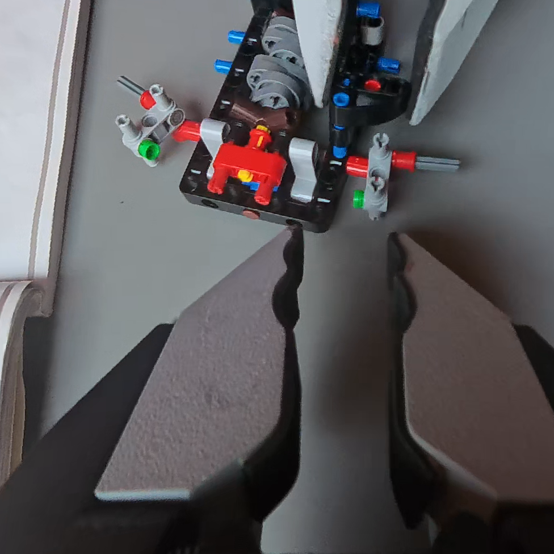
Operator: What distance is point (x=466, y=87) from the camera at? Round it.
Robot: Depth: 17 cm.
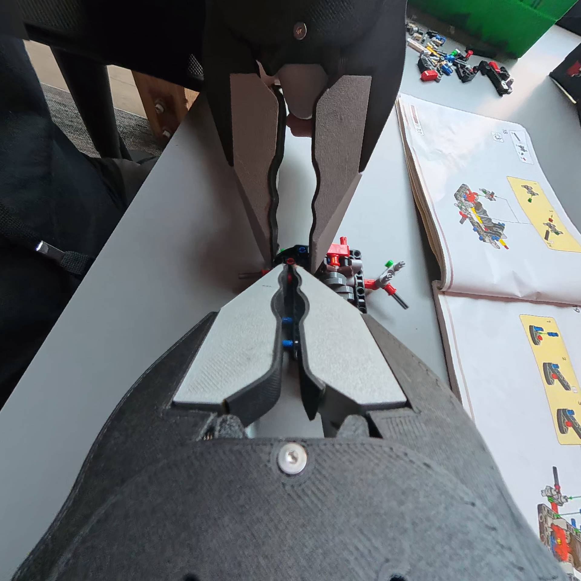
Operator: What distance is point (x=286, y=14) from the camera at? Round it.
Robot: Depth: 11 cm.
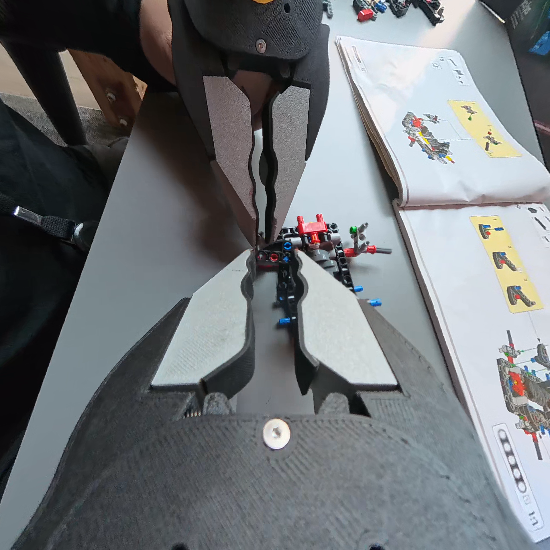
Operator: What distance is point (x=412, y=396) from the camera at? Round it.
Robot: Depth: 6 cm.
